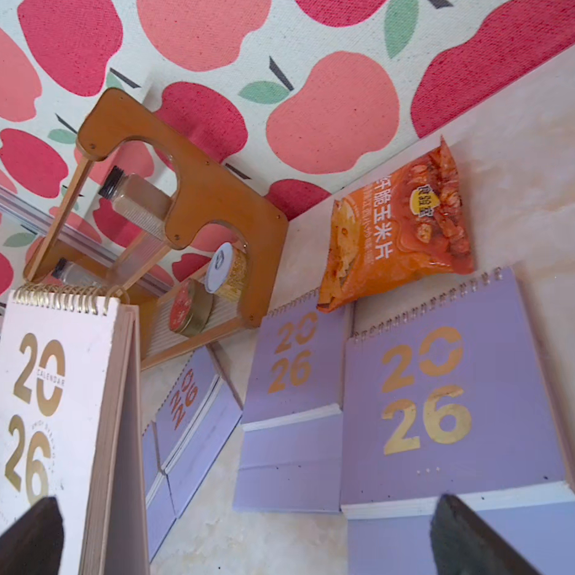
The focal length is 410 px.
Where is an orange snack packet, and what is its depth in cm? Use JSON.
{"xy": [398, 229], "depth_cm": 35.5}
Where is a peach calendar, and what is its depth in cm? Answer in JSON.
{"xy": [59, 401], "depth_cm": 19.7}
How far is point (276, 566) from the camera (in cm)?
34.8
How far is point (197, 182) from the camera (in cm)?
57.1
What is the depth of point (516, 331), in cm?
26.4
